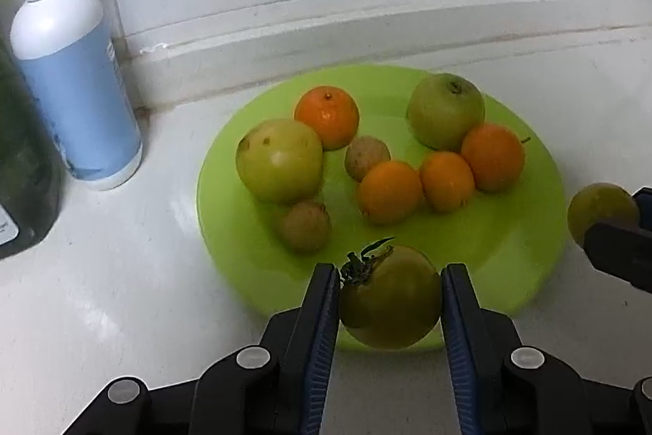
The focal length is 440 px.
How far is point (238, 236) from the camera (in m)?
0.22
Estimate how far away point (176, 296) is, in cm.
20.7
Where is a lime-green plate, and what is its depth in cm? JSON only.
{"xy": [510, 236], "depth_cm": 23.8}
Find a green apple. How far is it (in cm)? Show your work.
Location: (448, 104)
Endpoints: (419, 141), (468, 81)
Size in the image = √((468 - 419)² + (141 - 81)²) = 77 px
Actual size ≈ 5.0 cm
Distance = focal length × actual size / size in the image = 440 × 5.0 / 77 = 28.6 cm
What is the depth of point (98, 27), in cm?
19.4
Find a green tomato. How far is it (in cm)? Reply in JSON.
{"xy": [392, 287], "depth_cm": 10.6}
